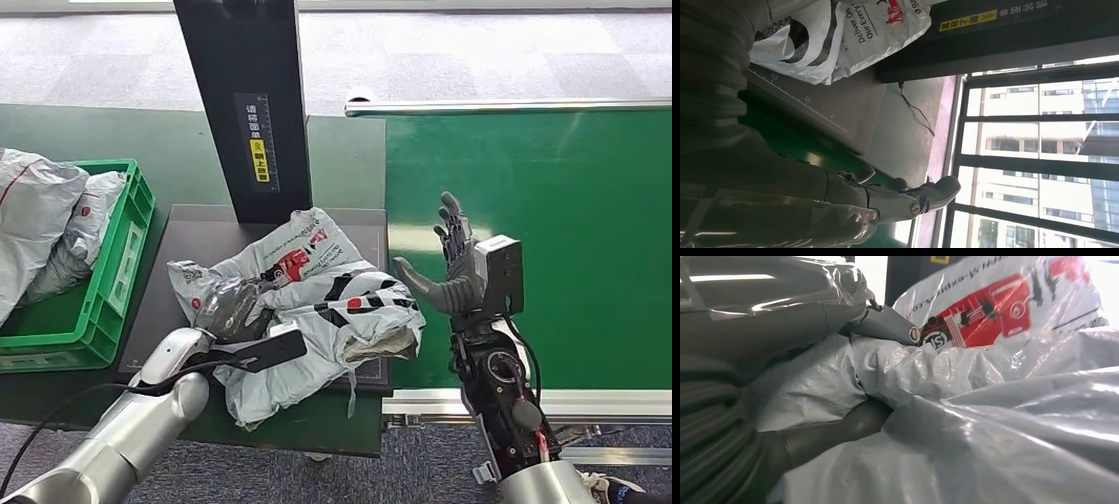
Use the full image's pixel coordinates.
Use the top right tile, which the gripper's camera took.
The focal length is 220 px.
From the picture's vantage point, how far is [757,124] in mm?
258

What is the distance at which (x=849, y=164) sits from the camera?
1.280 ft

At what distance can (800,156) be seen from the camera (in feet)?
1.022

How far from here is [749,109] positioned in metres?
0.246
